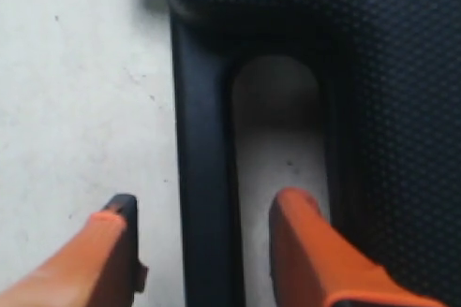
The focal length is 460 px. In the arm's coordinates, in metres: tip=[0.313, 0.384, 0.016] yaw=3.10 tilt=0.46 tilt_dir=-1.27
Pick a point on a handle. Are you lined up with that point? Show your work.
Handle: pixel (206, 133)
Spot straight below the gripper: (207, 224)
Error right in the image ≈ 0.002 m
Error up in the image ≈ 0.024 m
Image right, in the arm's axes = (cos(yaw), sin(yaw)) = (cos(3.10), sin(3.10)) = (-0.999, 0.042)
Image up, in the arm's axes = (-sin(yaw), cos(yaw)) = (-0.042, -0.999)
Move = error right · image right + error up · image up = 0.002 · (-0.999, 0.042) + 0.024 · (-0.042, -0.999) = (-0.003, -0.024) m
New position = tip + move = (0.313, 0.384) + (-0.003, -0.024) = (0.310, 0.360) m
Distance to move = √((-0.003)² + (-0.024)²) = 0.024 m
Lined up (within 0.02 m)? 0.024 ≥ 0.02, so no
